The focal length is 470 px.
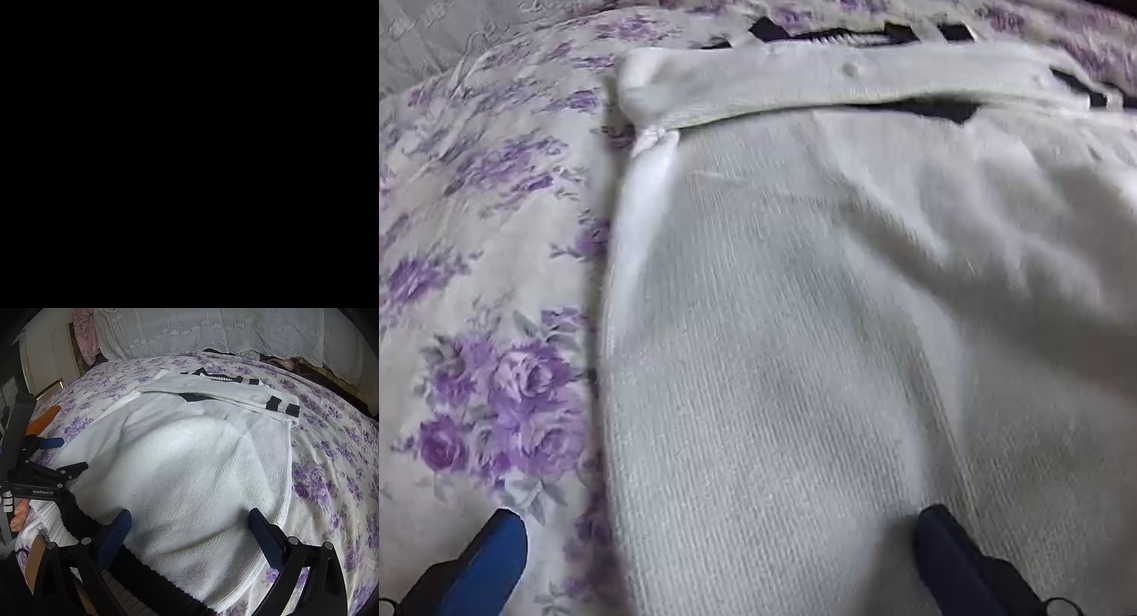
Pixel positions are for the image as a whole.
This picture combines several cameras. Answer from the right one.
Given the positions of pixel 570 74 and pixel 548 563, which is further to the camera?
pixel 570 74

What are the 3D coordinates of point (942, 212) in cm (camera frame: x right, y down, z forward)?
(6.8, -3.7, 16.1)

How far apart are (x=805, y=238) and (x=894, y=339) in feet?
0.16

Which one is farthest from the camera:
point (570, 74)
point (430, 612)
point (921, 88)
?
point (570, 74)

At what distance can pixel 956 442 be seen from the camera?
106 millimetres

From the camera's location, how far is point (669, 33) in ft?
1.33

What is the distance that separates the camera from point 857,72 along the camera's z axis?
0.25 meters

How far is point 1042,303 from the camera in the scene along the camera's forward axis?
0.410ft

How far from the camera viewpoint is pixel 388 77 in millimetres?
536

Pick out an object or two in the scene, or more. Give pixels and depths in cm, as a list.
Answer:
- purple-flowered white bedspread (436, 312): 14.3 cm

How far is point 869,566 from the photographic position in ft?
0.29

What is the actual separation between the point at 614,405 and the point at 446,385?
0.192ft

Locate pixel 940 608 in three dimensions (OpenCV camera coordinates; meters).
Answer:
(0.040, 0.060, 0.077)

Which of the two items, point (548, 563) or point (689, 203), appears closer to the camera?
point (548, 563)

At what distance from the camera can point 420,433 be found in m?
0.11

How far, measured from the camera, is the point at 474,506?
0.10 metres

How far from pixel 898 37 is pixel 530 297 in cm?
36.2

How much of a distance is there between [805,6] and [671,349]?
0.44 metres
